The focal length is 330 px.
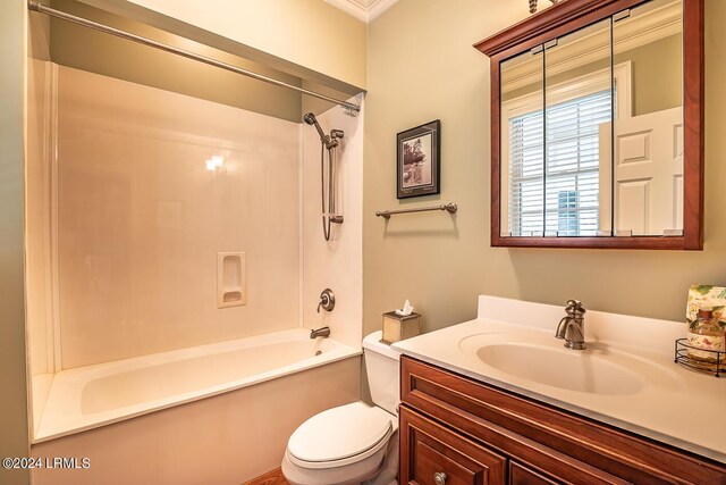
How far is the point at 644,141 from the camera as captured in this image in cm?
101

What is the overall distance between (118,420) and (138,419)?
0.23 feet

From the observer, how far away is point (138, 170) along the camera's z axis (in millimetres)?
2018

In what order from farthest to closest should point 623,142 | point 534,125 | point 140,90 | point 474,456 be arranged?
point 140,90 > point 534,125 > point 623,142 > point 474,456

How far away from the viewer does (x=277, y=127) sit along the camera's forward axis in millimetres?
2584

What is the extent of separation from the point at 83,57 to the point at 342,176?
161 centimetres

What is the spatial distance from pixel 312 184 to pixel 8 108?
1.71 metres

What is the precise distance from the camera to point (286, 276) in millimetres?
2666

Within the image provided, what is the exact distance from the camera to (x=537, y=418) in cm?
77

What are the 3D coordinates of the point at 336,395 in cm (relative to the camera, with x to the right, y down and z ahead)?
(-16, 92, 197)

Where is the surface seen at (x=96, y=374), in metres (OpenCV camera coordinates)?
(-1.48, 0.73, 1.83)

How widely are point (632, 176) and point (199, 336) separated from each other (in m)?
2.46

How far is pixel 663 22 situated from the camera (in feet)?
3.21

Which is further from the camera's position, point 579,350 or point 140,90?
point 140,90

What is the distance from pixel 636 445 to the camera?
64 cm

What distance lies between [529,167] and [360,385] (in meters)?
1.59

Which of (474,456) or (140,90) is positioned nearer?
(474,456)

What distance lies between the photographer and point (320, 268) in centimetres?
254

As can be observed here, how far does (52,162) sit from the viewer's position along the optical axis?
5.83 ft

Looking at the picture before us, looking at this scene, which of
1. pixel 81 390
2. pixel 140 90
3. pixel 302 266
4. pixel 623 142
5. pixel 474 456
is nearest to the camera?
pixel 474 456

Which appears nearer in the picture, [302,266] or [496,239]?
[496,239]

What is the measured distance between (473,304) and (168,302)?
188 centimetres

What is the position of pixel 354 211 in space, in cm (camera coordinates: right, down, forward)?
(-6, -21, 222)
